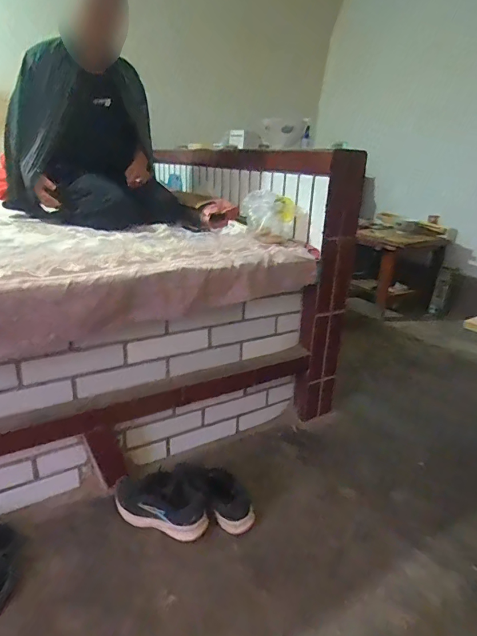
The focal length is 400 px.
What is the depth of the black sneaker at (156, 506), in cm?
98.2
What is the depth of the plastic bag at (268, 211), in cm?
126.5
